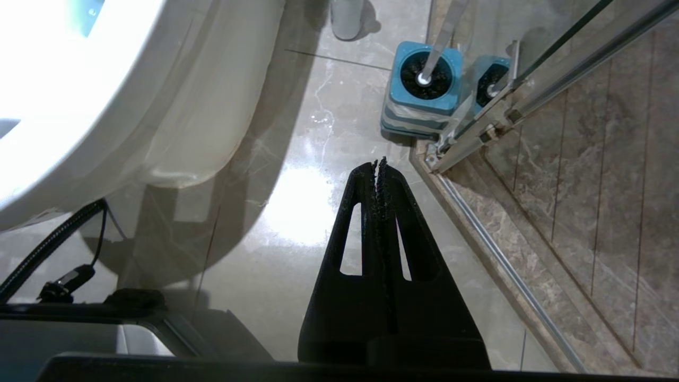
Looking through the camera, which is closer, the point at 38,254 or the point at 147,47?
the point at 147,47

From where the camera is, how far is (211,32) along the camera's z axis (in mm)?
391

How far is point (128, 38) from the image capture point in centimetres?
26.7

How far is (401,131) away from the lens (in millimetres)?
604

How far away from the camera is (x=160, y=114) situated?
34.6cm

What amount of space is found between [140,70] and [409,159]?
487 millimetres

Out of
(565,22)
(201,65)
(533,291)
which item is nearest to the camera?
(565,22)

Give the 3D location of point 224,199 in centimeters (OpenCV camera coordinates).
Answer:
(-21.4, 1.9, 64.1)

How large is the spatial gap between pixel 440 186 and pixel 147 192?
542 millimetres

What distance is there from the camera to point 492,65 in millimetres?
396

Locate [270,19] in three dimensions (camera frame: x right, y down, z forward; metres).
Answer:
(-0.128, -0.320, 0.648)

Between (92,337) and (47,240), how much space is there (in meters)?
0.36

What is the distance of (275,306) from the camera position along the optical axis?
0.61 m

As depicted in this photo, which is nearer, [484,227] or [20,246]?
[484,227]

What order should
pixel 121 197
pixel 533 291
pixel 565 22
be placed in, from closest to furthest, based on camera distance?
pixel 565 22 → pixel 533 291 → pixel 121 197

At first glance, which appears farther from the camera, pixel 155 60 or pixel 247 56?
pixel 247 56

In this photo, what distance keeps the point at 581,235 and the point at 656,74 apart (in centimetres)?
37.1

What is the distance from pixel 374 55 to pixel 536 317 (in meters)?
0.57

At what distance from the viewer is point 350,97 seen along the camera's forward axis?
68.0 cm

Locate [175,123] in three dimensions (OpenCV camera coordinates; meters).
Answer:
(-0.193, -0.078, 0.406)

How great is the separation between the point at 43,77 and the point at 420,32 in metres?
0.63

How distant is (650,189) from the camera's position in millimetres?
637

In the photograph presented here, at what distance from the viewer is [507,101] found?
0.34 m
